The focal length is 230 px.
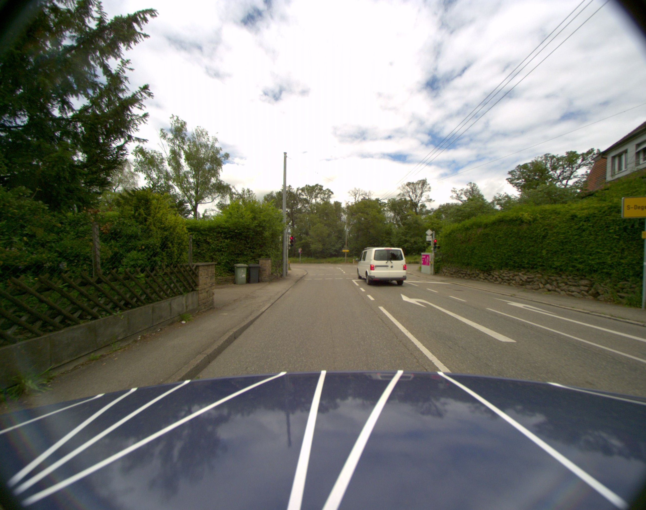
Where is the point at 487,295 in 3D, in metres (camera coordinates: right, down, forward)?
(7.35, 1.69, 10.19)

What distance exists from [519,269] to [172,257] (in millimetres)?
14458

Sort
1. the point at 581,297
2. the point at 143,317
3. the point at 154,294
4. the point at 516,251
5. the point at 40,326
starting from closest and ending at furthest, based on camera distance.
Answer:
the point at 40,326 → the point at 143,317 → the point at 154,294 → the point at 581,297 → the point at 516,251

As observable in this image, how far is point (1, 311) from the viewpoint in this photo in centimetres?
228

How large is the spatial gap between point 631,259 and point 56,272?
1377cm

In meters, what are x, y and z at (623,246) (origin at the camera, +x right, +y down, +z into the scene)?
(9.32, -0.33, 7.05)

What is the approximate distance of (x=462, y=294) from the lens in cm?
986

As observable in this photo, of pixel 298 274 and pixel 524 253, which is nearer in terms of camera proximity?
pixel 524 253

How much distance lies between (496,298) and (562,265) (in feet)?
8.56

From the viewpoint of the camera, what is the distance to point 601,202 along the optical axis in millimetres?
8204

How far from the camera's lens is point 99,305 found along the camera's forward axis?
359 centimetres

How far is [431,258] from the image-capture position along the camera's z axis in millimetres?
19825

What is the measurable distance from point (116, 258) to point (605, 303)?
13894mm

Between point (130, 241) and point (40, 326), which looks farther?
point (130, 241)

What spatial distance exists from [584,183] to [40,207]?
925 inches

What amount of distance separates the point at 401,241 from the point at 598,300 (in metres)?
38.6

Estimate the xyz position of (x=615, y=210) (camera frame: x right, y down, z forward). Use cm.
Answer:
(941, -152, 732)

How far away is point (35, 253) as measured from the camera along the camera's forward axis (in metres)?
3.29

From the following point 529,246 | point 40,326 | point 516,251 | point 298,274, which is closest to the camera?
point 40,326

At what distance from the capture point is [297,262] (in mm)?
52125

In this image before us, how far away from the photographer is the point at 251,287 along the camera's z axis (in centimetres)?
1143

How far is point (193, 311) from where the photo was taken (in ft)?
17.8

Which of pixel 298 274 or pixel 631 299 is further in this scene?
pixel 298 274
